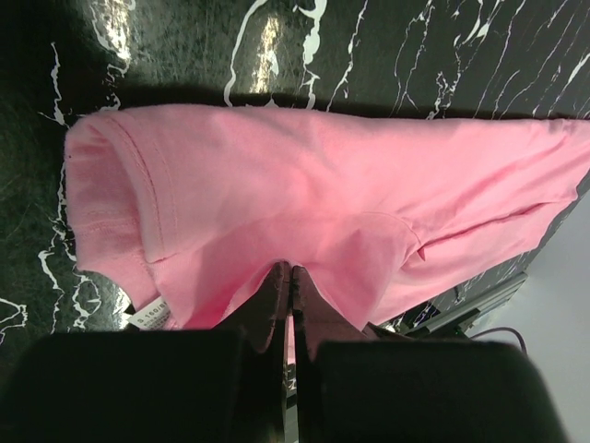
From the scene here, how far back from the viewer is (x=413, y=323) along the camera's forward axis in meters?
0.500

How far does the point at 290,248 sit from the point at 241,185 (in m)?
0.068

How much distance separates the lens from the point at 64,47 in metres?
0.108

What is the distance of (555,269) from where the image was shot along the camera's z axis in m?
0.752

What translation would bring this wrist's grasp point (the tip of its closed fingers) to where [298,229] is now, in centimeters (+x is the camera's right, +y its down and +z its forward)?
(0.3, -1.7, 5.1)

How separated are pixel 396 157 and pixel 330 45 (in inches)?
2.90

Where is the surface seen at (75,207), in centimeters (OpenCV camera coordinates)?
(-7.8, -0.6, 12.6)

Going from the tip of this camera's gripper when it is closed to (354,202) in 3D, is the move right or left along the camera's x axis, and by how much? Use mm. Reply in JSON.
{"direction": "right", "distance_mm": 36}

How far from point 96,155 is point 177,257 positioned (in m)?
0.055

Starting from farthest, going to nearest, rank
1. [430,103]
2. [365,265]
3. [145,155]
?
[365,265] → [430,103] → [145,155]

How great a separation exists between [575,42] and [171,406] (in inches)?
15.14

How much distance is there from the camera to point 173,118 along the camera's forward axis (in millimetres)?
121

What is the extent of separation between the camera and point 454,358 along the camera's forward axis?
0.032 meters

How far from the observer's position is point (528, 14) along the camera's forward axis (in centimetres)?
23.0

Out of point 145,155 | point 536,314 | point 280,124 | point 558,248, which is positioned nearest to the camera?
point 145,155

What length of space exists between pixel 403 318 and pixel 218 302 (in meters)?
0.333

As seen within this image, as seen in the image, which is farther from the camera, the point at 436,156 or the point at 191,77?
the point at 436,156

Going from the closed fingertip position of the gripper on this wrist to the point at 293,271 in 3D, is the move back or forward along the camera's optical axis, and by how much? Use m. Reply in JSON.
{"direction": "back", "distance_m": 0.019}

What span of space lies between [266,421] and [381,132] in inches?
6.16

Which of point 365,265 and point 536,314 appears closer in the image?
point 365,265

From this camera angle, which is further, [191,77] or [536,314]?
[536,314]

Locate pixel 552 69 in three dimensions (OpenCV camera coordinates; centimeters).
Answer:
(21.1, -12.8, 29.2)

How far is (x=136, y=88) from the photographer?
0.126 metres

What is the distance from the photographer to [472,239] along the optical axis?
395 mm

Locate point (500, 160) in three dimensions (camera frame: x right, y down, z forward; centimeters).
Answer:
(17.2, -5.5, 30.1)

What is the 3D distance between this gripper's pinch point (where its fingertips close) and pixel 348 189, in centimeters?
6.7

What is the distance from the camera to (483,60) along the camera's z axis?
23.1cm
